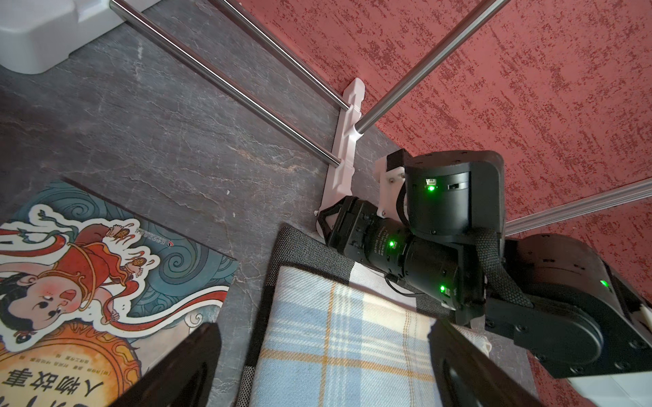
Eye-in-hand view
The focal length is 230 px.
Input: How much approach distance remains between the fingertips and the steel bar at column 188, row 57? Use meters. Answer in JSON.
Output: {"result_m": 0.315}
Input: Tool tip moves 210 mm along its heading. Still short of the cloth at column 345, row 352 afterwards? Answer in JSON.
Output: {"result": false}
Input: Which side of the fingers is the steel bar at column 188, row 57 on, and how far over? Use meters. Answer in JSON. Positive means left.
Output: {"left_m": 0.191}
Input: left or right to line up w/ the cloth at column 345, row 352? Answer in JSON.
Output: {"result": "right"}
